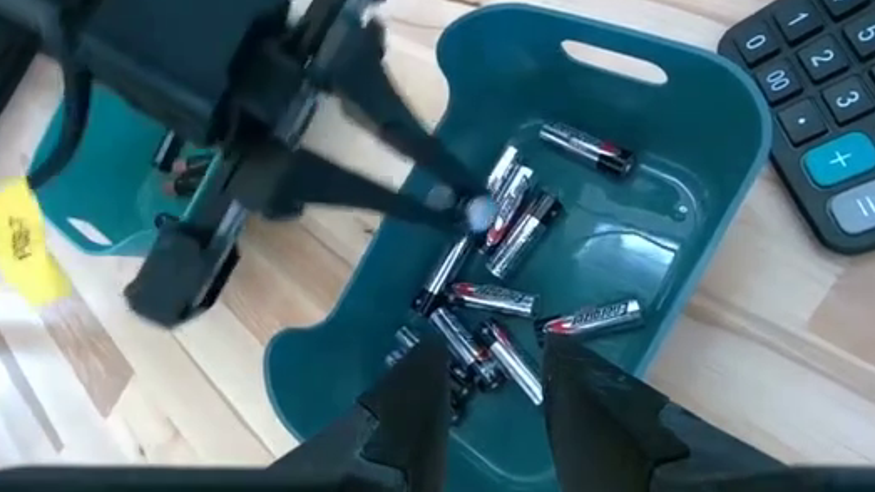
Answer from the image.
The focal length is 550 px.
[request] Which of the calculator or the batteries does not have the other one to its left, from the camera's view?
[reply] The batteries.
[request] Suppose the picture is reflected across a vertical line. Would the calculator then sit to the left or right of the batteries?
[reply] Left.
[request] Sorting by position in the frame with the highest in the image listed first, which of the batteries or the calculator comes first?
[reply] The calculator.
